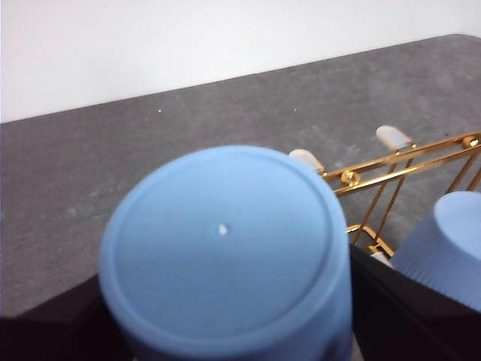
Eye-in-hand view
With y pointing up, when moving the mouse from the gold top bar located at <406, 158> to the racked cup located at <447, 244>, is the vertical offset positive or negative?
negative
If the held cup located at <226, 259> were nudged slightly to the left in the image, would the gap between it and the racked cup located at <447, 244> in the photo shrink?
no
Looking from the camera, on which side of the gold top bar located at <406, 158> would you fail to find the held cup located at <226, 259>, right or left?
right
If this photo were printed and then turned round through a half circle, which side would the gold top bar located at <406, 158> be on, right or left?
left
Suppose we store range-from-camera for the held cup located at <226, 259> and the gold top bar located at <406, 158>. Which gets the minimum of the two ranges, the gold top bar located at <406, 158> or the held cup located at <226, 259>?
the held cup
